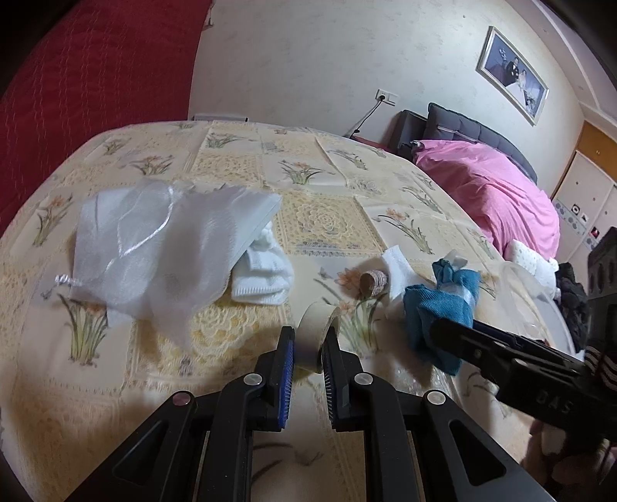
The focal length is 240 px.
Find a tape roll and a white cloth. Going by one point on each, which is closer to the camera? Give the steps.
Tape roll: pixel (320, 316), depth ≈ 11.8 cm
White cloth: pixel (262, 276), depth ≈ 14.1 cm
Compare the depths: 11.8 < 14.1
Closer: tape roll
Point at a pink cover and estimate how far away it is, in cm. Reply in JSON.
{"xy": [478, 177], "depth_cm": 89.4}
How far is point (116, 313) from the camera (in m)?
0.11
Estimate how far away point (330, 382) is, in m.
0.08
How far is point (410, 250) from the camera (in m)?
0.24
